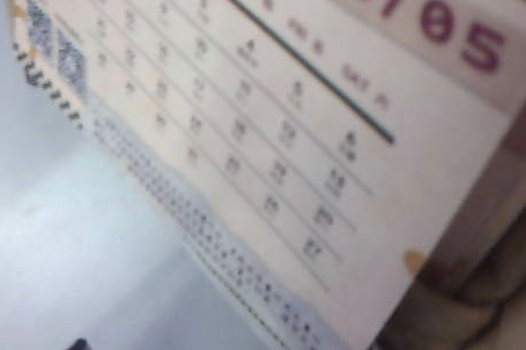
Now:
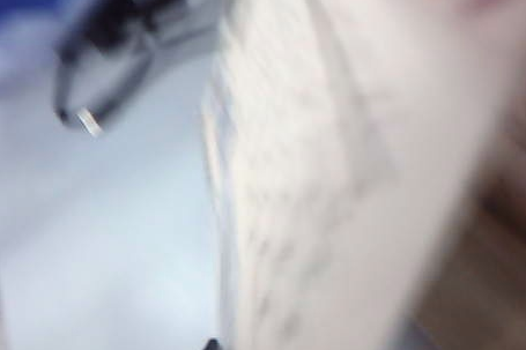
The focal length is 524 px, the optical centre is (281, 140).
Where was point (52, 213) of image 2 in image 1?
out of view
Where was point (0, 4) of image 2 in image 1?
out of view
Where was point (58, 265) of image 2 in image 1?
out of view
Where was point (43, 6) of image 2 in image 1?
out of view
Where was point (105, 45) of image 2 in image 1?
out of view
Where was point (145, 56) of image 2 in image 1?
out of view
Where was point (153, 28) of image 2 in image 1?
out of view
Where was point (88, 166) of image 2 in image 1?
out of view
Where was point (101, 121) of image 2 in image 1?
out of view
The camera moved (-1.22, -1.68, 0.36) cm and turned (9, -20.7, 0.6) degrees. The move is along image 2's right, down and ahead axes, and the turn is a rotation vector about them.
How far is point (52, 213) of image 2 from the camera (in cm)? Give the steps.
Same point in image 1: out of view, so can't triangulate
Depth: about 31.0 cm
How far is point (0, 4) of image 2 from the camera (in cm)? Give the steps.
Same point in image 1: out of view, so can't triangulate
Depth: about 43.2 cm
